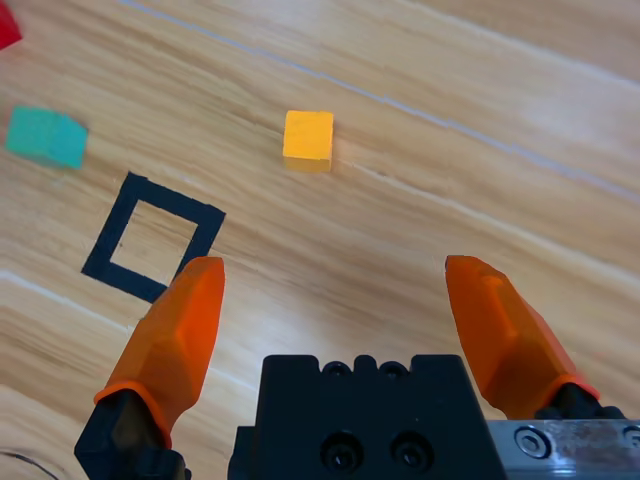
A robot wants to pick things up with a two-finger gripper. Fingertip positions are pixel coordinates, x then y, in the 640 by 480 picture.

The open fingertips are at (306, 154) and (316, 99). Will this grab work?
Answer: No

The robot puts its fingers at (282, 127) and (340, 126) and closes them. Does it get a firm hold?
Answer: Yes

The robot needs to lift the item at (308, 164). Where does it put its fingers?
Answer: [[277, 145], [344, 150]]

